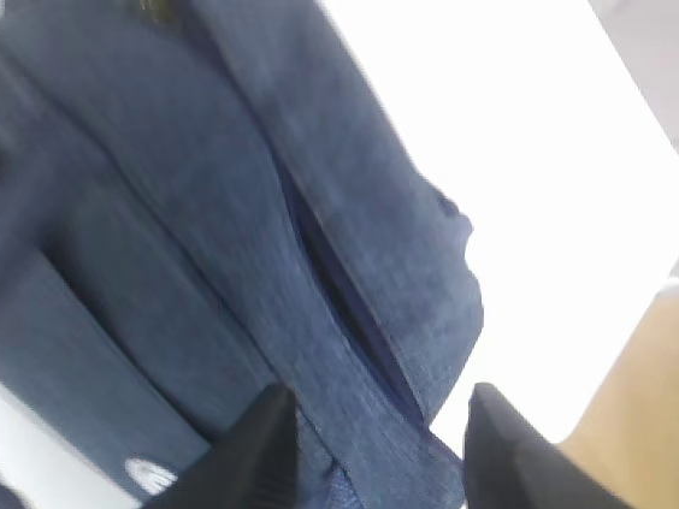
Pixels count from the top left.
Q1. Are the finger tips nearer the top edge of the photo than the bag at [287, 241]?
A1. no

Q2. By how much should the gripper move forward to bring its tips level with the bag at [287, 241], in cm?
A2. 7.6 cm

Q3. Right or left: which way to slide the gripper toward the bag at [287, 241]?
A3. left

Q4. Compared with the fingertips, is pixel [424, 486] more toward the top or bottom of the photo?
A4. bottom

